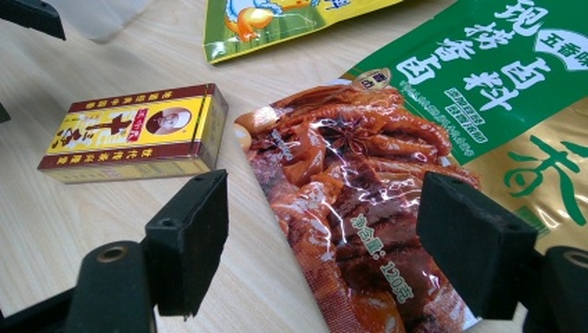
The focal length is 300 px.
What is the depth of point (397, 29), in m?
0.222
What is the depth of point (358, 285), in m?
0.136
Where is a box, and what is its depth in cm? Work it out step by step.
Position in the image: (147, 135)
Opposite edges: (48, 149), (222, 126)
Span in pixels = √((222 - 48)² + (149 - 126)²) = 176 px
True span ≈ 12.2 cm
Distance = focal length · true span / span in pixels = 300 · 12.2 / 176 = 20.8 cm
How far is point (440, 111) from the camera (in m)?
0.168
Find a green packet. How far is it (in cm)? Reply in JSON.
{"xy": [250, 24], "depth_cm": 23.5}
